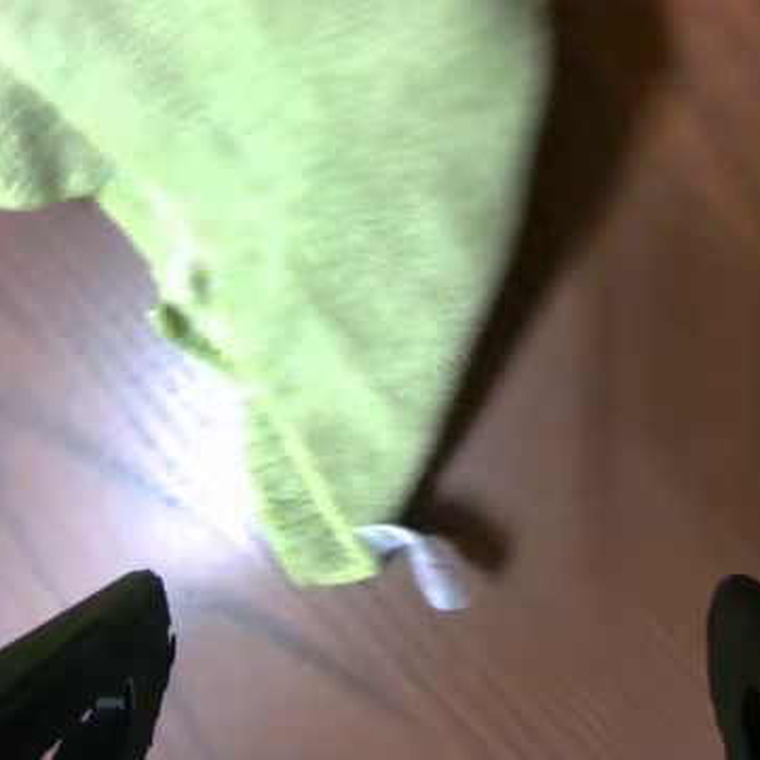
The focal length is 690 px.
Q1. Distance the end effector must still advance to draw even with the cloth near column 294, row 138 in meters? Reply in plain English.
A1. 0.111 metres more.

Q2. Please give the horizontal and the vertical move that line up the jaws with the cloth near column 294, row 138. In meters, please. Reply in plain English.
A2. 0.035 metres to the left and 0.054 metres up to line up with the cloth near column 294, row 138.

